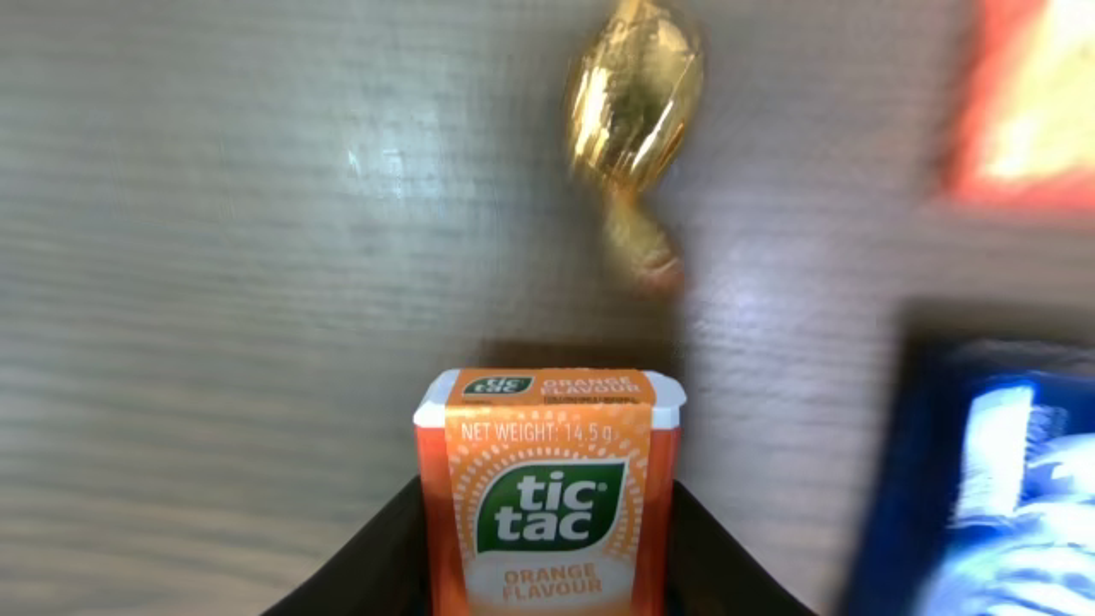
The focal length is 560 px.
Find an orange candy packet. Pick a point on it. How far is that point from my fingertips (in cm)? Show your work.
Where the fingertips would meet: pixel (536, 514), depth ~ 9.6 cm
Orange candy packet: pixel (544, 442), depth ~ 7.4 cm
Ahead = object depth - fingertip depth = 7.4 - 9.6 = -2.2 cm
Right of the fingertips ~ 0.1 cm
Down from the fingertips ~ -1.8 cm
Total distance = sqrt(ahead**2 + right**2 + down**2) = sqrt((-2.2)**2 + 0.1**2 + (-1.8)**2) = 2.8 cm
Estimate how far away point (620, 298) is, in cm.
11.0
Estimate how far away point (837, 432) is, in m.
0.115
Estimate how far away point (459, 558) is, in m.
0.079
